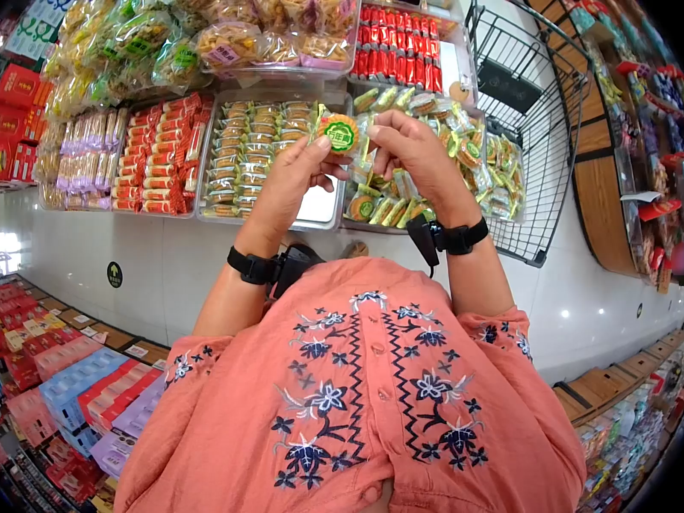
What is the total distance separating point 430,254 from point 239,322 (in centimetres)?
27.2

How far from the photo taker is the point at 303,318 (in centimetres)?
27.3

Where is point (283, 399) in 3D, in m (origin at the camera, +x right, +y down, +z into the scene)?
(-0.041, 0.104, 0.168)

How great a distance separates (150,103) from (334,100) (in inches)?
18.35

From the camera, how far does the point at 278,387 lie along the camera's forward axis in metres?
0.173

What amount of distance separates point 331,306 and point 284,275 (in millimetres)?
85

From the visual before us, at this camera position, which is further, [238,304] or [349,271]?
[349,271]

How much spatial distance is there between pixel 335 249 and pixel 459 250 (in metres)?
0.981

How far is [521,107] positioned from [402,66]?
661mm

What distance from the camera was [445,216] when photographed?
0.997 ft

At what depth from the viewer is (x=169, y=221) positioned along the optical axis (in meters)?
1.315

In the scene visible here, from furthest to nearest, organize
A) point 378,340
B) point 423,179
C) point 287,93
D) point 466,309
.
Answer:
point 287,93 > point 466,309 > point 423,179 > point 378,340

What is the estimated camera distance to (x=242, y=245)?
1.004ft

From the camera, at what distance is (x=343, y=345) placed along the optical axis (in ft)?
0.725

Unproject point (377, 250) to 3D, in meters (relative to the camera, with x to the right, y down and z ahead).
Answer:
(0.185, -0.030, 1.350)

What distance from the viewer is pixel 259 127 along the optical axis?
488mm

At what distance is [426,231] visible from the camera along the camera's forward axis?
1.083ft

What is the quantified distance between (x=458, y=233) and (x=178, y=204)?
1.743 ft

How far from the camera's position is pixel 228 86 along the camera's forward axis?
0.472 m

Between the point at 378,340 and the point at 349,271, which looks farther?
the point at 349,271

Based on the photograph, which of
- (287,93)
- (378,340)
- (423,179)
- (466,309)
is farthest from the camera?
(287,93)

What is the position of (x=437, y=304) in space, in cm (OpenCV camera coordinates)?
(11.5, 5.7, 29.9)
